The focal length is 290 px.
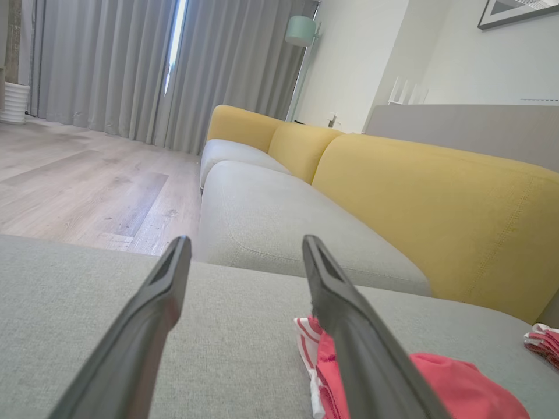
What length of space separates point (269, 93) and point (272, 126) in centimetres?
98.9

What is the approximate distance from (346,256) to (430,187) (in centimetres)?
41.3

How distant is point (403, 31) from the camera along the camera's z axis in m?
1.81

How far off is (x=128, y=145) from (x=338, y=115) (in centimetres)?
214.4

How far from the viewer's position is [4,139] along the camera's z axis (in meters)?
1.84

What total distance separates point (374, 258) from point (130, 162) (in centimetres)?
220.0

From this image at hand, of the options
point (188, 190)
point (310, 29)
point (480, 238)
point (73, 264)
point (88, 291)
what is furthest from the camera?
point (310, 29)

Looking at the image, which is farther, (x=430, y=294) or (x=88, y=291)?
(x=430, y=294)

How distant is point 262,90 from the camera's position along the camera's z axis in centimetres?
351.3

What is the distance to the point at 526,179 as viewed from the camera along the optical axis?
71.1 centimetres

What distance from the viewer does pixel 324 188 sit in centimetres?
157.0

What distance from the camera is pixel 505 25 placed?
1453 millimetres

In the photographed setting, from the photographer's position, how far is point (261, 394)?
218 millimetres

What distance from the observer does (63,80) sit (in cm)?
290.8

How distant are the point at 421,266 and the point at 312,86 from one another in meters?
2.59

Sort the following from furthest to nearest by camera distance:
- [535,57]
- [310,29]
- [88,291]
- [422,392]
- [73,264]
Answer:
[310,29]
[535,57]
[73,264]
[88,291]
[422,392]

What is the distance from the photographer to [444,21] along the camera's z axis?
1848 millimetres

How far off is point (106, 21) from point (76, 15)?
313mm

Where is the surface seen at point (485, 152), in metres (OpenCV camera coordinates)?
(0.752, -0.208, 1.128)

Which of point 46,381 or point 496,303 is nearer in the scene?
point 46,381

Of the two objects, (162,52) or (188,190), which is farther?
(162,52)

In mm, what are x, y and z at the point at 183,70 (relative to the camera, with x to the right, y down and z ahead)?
(-1107, -1615, 3217)

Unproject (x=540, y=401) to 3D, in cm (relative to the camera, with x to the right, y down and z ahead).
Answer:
(29.7, 21.8, 32.9)
